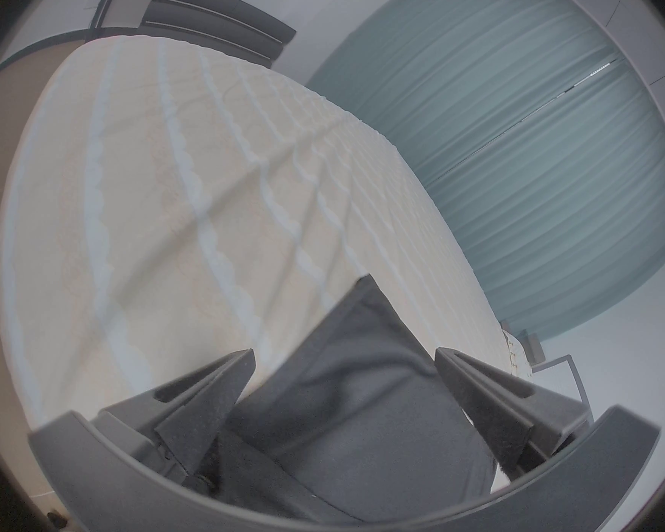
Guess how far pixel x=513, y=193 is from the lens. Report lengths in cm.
101.6 cm

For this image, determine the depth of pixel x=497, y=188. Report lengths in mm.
1069 mm

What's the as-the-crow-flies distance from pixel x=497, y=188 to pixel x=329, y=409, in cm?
165.2 cm

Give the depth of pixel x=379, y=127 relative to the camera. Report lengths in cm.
138.7 cm

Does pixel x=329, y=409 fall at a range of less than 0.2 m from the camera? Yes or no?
yes

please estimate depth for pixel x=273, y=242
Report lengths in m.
0.169 m

